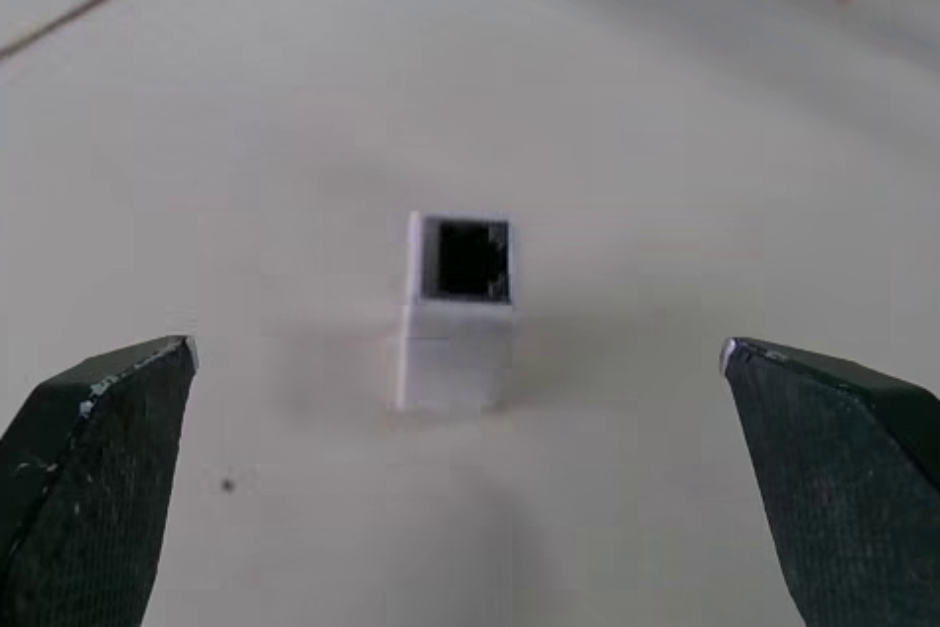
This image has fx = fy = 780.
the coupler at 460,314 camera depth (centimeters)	12
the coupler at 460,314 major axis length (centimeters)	3
